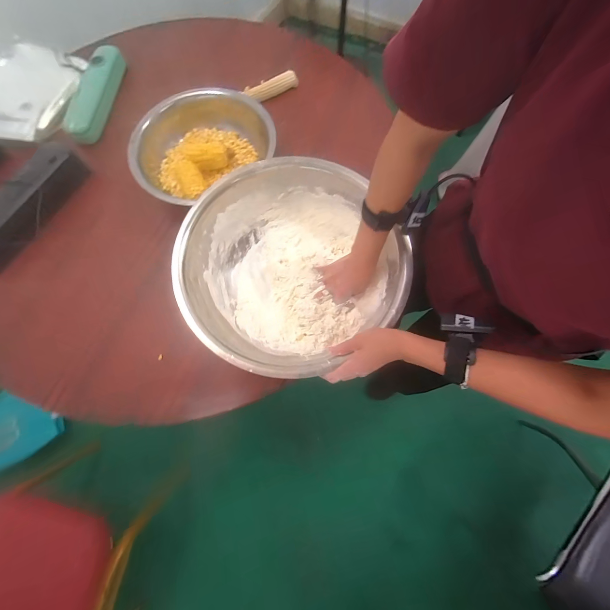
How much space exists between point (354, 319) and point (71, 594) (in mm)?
976

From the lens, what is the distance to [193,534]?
67.33 inches

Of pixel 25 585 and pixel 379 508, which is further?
pixel 379 508

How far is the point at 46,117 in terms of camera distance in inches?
28.73

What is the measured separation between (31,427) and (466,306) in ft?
5.548

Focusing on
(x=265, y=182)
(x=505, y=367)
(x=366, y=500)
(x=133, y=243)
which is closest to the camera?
(x=505, y=367)

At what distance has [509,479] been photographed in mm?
1394

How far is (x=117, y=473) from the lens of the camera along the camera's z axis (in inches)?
43.25

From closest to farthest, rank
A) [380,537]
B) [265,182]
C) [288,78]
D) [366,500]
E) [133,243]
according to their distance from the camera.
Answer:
[265,182] < [133,243] < [288,78] < [380,537] < [366,500]

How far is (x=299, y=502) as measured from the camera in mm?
1796

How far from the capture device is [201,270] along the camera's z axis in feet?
1.809

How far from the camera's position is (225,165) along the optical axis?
651 millimetres

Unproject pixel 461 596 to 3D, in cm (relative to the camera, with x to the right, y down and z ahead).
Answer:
(64.7, 121.0, 115.5)

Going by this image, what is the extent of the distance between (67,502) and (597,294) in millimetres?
1450

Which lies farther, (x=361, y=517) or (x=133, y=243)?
(x=361, y=517)

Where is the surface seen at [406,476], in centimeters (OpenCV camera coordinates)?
(58.3, 98.1, 158.2)

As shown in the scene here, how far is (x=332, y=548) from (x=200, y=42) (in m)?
2.266

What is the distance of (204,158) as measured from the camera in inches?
24.33

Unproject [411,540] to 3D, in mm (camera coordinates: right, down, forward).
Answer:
(530, 1170, 1379)

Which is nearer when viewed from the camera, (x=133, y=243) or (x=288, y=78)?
(x=133, y=243)

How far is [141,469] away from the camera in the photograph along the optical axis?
1.143 metres

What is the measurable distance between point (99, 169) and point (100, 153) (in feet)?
0.179

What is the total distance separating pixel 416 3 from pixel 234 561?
310.6cm
